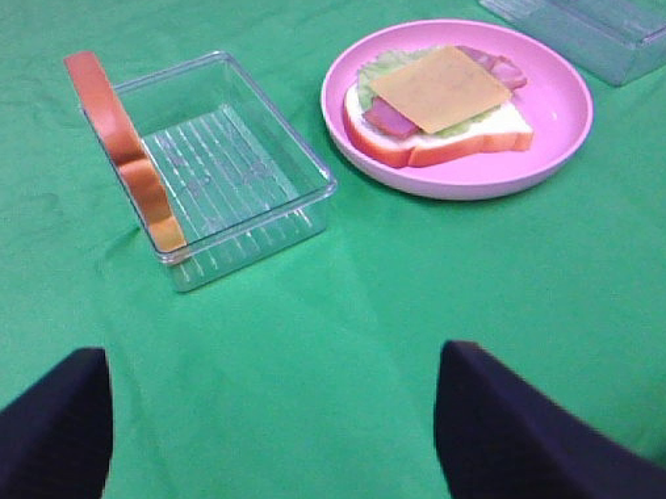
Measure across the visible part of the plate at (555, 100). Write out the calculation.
Actual size ~ 20.7 cm
Opposite edges: (322, 108), (593, 108)
Apparent size = 593 - 322 = 271 px
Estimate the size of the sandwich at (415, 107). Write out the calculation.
Actual size ~ 13.4 cm
Opposite edges: (342, 114), (512, 98)
Apparent size = sqrt((512 - 342)**2 + (114 - 98)**2) = 171 px
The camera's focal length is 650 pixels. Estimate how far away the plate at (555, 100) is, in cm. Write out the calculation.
Depth = focal length * actual size / apparent size = 650 * 20.7 / 271 = 49.6 cm
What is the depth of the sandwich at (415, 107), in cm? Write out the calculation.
Depth = focal length * actual size / apparent size = 650 * 13.4 / 171 = 50.9 cm
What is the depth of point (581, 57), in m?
0.58
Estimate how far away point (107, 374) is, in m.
0.12
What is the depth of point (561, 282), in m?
0.43
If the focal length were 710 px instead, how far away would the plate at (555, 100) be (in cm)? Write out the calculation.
Depth = focal length * actual size / apparent size = 710 * 20.7 / 271 = 54.2 cm
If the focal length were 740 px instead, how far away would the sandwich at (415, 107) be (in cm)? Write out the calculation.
Depth = focal length * actual size / apparent size = 740 * 13.4 / 171 = 58.0 cm
